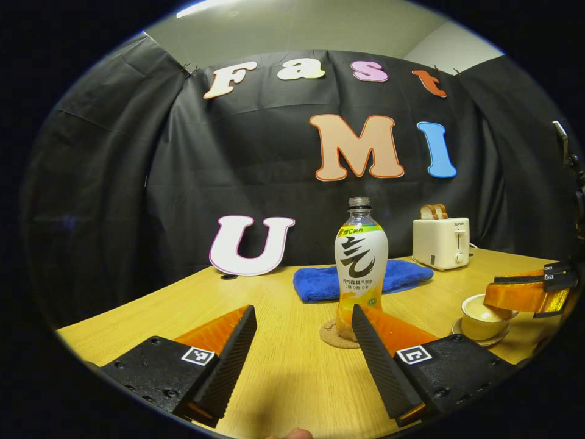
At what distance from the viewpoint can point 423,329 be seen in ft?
0.601

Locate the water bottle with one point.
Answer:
(361,268)

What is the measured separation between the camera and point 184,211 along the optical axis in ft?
2.300

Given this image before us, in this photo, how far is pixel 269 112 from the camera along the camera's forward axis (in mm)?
712

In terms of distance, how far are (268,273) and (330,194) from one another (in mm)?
382

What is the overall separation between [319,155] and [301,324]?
63.3 cm

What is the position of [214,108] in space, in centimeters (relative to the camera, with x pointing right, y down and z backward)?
(-39.0, -61.3, -75.0)

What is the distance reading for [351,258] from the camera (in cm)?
18.8

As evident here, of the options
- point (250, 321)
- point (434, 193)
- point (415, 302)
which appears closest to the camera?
point (250, 321)

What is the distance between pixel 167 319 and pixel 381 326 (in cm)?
34.3

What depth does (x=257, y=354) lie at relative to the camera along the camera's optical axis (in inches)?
7.29

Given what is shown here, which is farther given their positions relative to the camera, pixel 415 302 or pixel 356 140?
pixel 356 140

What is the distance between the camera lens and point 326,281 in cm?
39.9

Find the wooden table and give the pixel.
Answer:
[292,372]

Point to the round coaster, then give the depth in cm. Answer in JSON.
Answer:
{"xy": [335, 336], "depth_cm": 21.1}

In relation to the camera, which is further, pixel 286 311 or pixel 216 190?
pixel 216 190

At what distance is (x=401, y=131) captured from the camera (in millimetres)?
665

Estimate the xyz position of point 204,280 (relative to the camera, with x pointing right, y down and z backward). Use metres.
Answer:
(-0.266, 0.203, -0.516)

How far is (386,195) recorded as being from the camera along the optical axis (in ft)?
2.239

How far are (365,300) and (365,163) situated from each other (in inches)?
25.09
